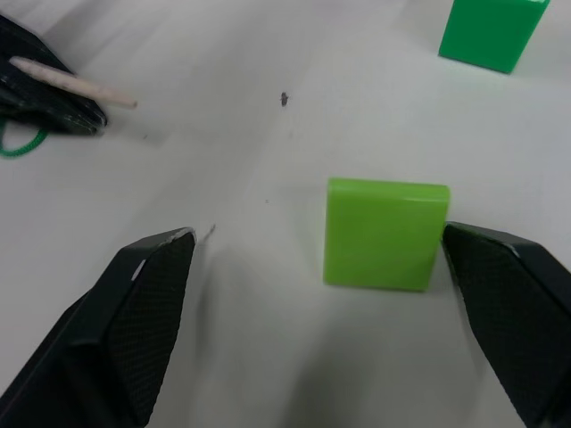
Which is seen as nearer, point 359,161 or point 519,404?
point 519,404

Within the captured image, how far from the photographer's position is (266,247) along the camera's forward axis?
0.106 metres

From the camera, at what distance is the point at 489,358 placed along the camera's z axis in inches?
2.99

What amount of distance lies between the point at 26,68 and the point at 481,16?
0.549ft

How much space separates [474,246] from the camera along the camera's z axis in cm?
8.3

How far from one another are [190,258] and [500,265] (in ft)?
0.254

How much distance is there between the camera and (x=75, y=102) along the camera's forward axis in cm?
13.2

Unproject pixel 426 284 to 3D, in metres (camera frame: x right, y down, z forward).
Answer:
(0.038, 0.020, 0.093)

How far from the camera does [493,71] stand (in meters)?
0.137

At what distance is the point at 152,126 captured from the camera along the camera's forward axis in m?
0.136

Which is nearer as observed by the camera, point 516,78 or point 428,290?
point 428,290

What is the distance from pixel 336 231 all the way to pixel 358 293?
0.021 metres

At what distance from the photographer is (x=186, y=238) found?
9.8 centimetres

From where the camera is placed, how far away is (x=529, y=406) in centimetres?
6.5

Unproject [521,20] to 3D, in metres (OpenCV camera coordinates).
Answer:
(0.083, -0.067, 0.121)

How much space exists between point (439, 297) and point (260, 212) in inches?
2.27

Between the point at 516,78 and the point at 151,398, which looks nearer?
the point at 151,398

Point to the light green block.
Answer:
(384, 234)
